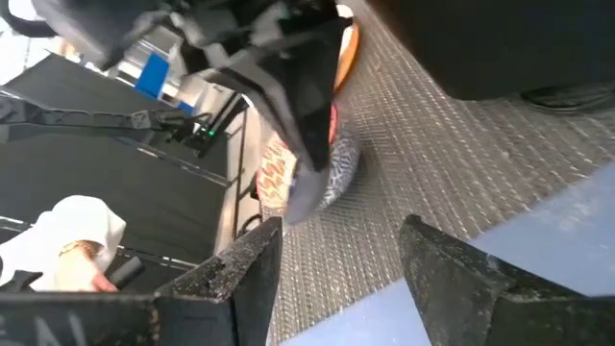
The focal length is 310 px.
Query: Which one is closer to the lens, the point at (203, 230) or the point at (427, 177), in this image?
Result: The point at (427, 177).
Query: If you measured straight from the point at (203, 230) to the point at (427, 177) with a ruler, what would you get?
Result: 91.8 inches.
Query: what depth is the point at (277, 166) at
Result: 12.8 inches.
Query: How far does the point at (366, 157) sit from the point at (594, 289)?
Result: 7.0 inches.
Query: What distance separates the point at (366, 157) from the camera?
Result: 11.2 inches.
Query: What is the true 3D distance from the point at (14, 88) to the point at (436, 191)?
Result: 105.3 inches.
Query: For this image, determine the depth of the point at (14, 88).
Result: 76.7 inches.
